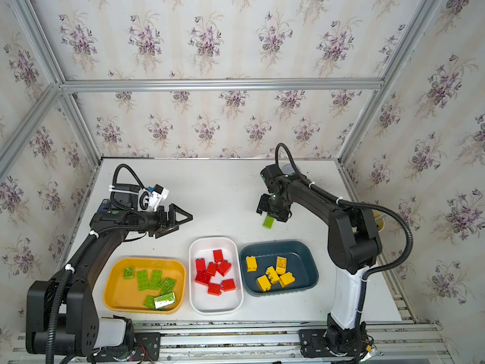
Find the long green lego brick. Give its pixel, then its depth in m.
(143, 275), 0.866 m
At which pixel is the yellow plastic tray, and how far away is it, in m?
(121, 294), 0.833 m
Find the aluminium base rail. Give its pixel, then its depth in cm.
(252, 357), 73.3 cm
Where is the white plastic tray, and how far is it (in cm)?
(216, 262), 89.9 cm
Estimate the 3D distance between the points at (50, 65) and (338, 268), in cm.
106.2
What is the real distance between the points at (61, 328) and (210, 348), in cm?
47.5
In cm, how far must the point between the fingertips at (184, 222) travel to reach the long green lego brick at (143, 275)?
24.6
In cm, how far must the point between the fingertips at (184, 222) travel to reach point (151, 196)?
12.6
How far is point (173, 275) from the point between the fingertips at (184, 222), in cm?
20.9
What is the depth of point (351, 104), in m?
1.085
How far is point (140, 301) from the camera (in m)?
0.819
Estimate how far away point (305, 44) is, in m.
0.924
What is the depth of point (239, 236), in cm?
98.3
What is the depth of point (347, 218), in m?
0.542
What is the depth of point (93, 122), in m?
1.157
